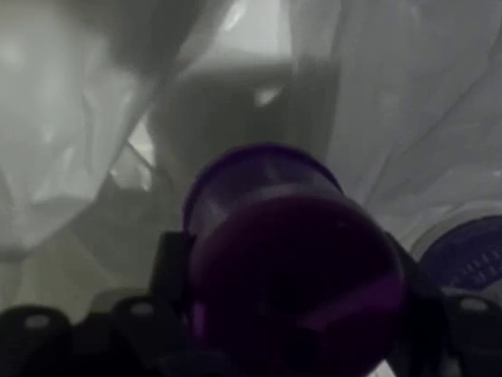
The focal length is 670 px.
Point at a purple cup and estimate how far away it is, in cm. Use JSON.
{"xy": [297, 276], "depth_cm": 13.5}
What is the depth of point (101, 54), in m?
0.118
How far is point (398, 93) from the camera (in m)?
0.187
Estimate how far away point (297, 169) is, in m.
0.166
